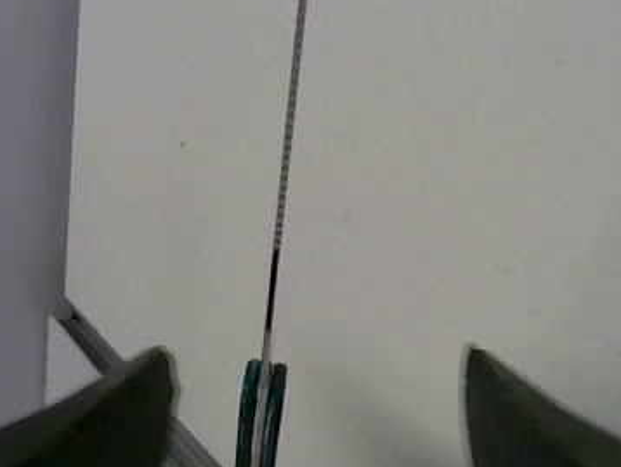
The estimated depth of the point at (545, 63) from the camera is 25.8 centimeters.
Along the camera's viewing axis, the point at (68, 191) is 76.7 centimeters out.
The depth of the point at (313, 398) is 38.0 centimeters.
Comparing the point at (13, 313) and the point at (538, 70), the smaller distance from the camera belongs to the point at (538, 70).
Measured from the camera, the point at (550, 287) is 25.5 centimeters away.
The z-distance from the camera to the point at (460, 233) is 29.2 centimeters.
